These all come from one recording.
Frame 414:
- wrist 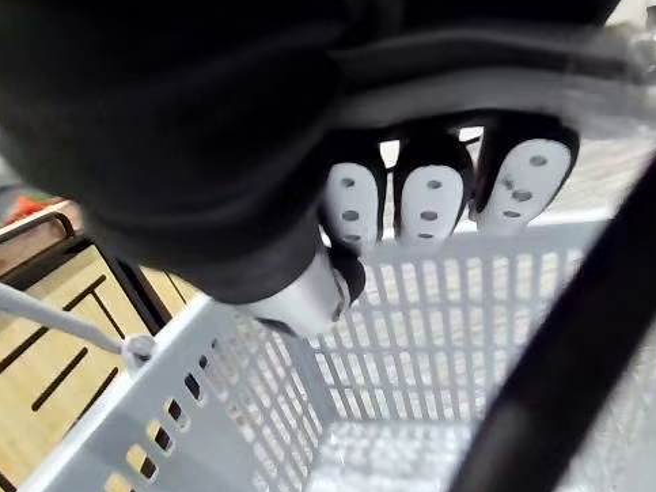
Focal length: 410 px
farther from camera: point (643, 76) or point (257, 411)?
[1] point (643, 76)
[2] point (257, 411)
[2] point (257, 411)
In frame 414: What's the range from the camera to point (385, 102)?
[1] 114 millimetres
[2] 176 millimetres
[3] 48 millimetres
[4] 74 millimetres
[4] 74 millimetres
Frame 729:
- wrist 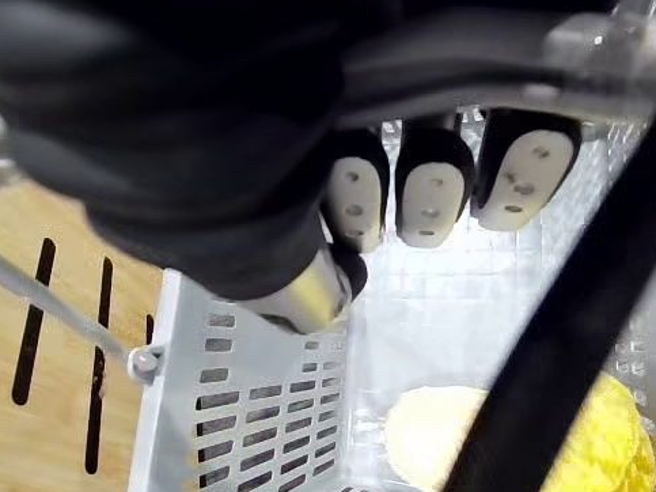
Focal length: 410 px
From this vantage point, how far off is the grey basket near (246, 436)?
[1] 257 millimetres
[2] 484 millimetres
[1] 257 millimetres
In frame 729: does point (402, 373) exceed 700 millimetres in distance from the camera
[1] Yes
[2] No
[2] No
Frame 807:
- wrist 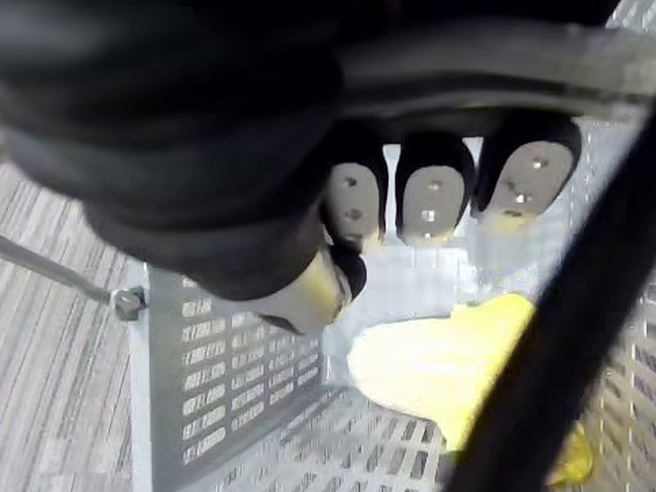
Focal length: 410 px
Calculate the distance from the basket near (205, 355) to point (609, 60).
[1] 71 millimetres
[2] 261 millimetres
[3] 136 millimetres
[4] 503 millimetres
[2] 261 millimetres
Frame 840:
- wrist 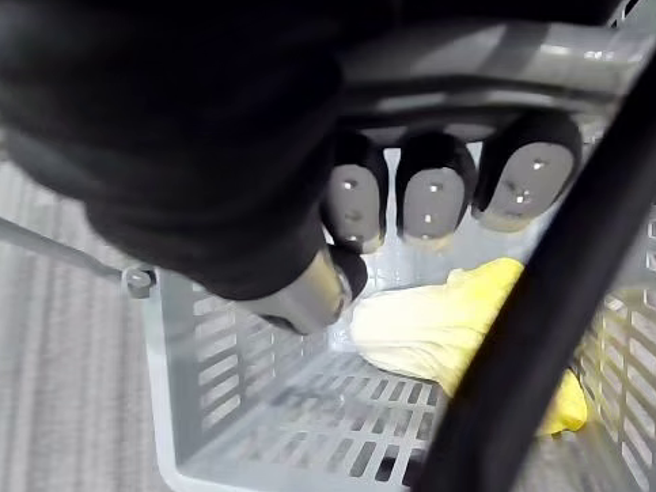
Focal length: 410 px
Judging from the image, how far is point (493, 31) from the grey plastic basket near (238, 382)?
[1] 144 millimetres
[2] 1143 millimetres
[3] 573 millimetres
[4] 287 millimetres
[4] 287 millimetres
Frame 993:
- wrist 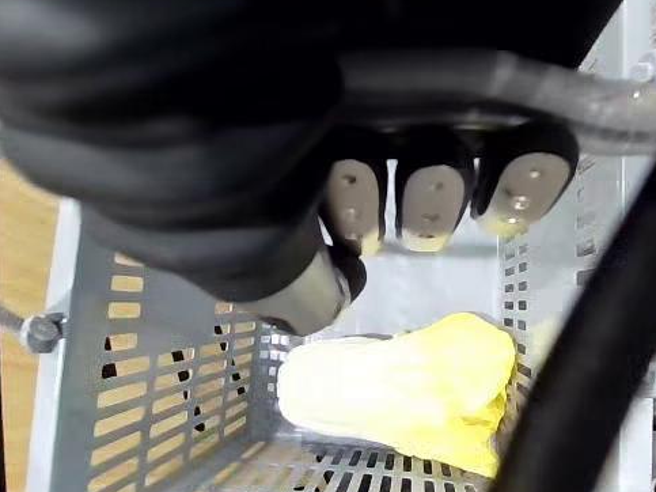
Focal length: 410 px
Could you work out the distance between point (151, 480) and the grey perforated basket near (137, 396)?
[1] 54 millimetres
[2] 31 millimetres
[1] 54 millimetres
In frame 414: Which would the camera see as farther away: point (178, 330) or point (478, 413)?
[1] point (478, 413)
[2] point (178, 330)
[1] point (478, 413)
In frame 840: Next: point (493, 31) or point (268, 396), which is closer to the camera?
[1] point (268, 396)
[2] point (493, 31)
[2] point (493, 31)
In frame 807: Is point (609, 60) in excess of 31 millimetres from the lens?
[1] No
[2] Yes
[2] Yes
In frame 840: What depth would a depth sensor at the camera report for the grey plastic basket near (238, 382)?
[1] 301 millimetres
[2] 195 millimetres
[1] 301 millimetres
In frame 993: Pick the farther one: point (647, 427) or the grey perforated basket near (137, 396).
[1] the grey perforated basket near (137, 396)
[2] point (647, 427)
[1] the grey perforated basket near (137, 396)
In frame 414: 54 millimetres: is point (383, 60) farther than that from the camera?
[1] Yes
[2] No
[1] Yes
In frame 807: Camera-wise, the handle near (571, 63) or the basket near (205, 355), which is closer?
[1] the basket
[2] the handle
[2] the handle
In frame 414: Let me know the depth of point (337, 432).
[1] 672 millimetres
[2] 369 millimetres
[2] 369 millimetres
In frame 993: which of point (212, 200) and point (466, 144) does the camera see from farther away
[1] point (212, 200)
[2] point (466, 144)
[2] point (466, 144)
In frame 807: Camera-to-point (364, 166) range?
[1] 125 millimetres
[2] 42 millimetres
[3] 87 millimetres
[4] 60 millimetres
[3] 87 millimetres
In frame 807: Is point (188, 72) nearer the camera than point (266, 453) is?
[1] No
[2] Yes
[2] Yes
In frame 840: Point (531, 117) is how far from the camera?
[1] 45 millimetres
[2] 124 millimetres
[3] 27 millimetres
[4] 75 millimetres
[4] 75 millimetres
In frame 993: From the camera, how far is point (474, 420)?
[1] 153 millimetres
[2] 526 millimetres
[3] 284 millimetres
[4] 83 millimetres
[3] 284 millimetres
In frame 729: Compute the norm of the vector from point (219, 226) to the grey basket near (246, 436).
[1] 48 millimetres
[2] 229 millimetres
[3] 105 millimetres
[2] 229 millimetres
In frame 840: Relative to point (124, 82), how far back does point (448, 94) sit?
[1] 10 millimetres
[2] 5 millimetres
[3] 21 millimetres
[3] 21 millimetres
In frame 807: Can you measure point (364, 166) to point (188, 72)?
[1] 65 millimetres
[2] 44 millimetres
[2] 44 millimetres
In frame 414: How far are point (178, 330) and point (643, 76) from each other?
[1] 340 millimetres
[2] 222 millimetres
[2] 222 millimetres
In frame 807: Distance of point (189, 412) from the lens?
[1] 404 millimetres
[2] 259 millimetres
[2] 259 millimetres
